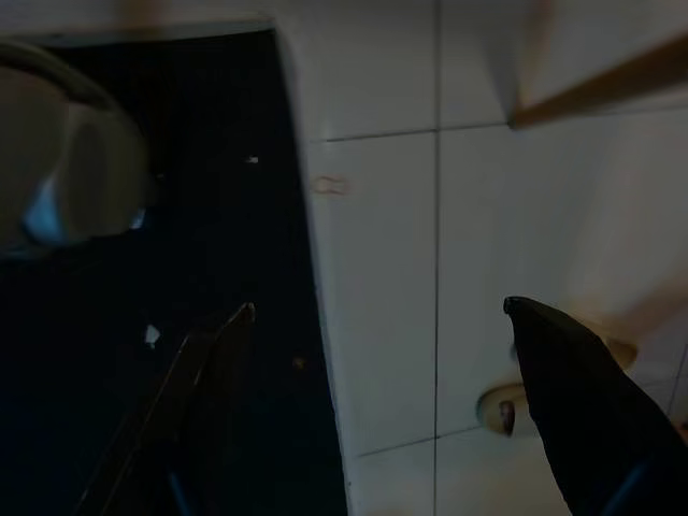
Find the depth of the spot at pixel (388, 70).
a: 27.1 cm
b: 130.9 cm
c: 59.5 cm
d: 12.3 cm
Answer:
c
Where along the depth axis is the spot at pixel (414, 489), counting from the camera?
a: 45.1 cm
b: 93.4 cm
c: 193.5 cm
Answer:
b
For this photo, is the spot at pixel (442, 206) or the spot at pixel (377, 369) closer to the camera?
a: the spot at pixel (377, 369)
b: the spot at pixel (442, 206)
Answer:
b
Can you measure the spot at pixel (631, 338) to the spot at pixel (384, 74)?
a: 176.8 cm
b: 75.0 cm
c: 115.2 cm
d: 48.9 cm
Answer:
b
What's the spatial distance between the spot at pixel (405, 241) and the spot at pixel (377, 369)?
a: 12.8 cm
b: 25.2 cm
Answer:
b
